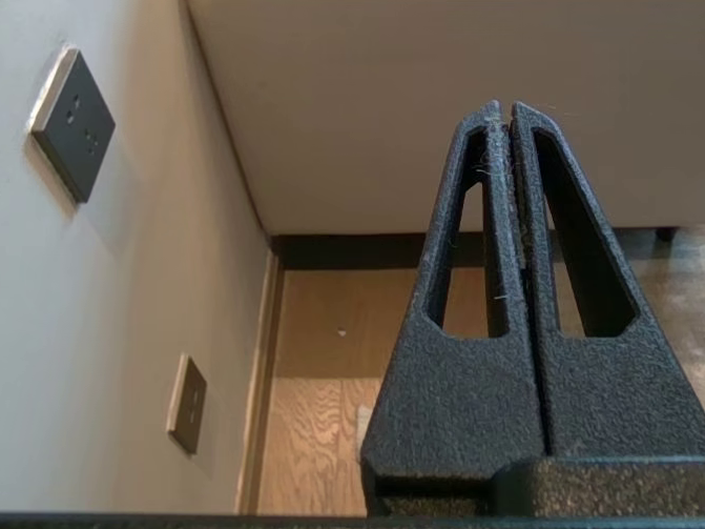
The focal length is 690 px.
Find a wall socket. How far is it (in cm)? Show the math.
Position in the image: (187, 397)
Opposite edges: (180, 446), (194, 363)
Span in pixels = √((194 - 180)² + (446 - 363)²) = 84 px
Physical span ≈ 8.7 cm
Distance = focal length · physical span / span in pixels = 690 · 8.7 / 84 = 71.5 cm
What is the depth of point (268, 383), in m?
1.118
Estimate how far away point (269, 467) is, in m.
1.068
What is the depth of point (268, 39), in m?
0.814
